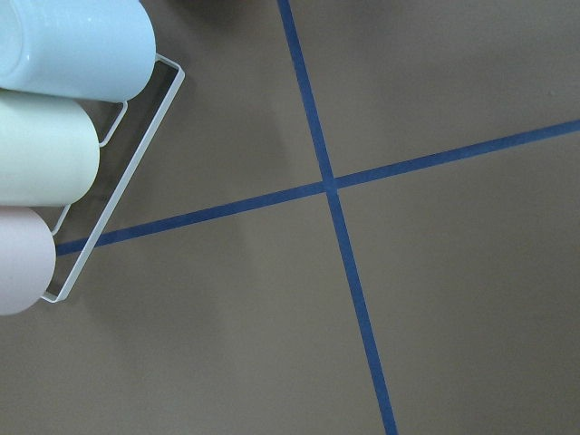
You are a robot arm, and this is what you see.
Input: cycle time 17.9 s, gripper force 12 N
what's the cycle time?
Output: The cycle time is 17.9 s.
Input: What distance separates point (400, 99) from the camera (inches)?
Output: 14.6 inches.
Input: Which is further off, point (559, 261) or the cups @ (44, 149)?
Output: Point (559, 261).
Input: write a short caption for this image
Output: Pale rounded objects in a white wire rack, seen from above on a tiled surface.
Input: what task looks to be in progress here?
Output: No action is plain to see, but it may involve the pale items in the white rack.
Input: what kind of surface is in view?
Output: A grey-brown tiled surface with blue lines between the tiles.
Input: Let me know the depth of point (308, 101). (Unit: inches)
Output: 14.6 inches.
